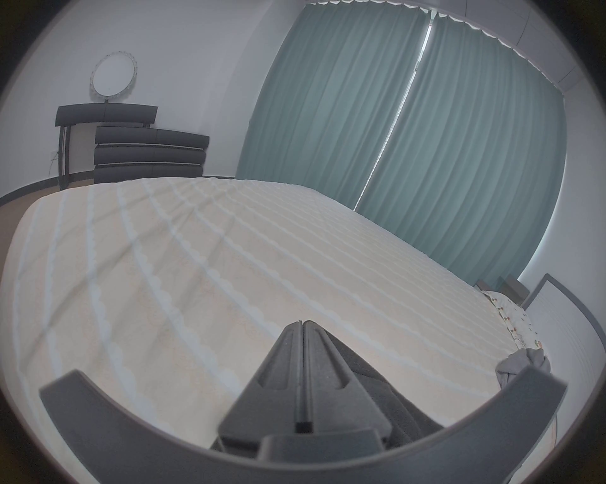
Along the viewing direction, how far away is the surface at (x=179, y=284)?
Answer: 17.5 cm
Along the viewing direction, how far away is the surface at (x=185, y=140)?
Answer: 133.3 cm
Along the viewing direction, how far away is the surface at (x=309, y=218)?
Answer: 57.3 cm
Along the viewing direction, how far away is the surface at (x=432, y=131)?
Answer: 91.4 cm
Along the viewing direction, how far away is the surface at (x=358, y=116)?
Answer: 116.6 cm
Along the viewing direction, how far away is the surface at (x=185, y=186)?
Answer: 41.1 cm
